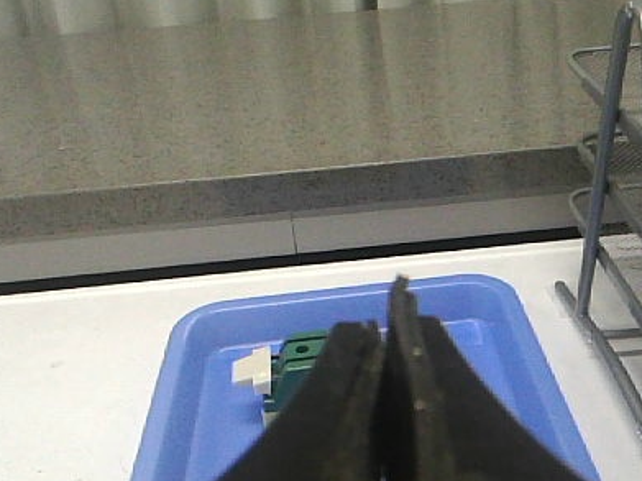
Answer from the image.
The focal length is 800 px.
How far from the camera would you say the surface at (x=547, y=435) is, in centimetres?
48.7 centimetres
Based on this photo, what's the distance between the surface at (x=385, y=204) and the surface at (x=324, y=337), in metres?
0.200 metres
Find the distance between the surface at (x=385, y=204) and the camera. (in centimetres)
71.9 centimetres
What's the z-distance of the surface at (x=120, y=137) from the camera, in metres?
0.814 metres
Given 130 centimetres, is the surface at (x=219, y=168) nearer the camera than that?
yes
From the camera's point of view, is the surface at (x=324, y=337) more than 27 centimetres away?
yes
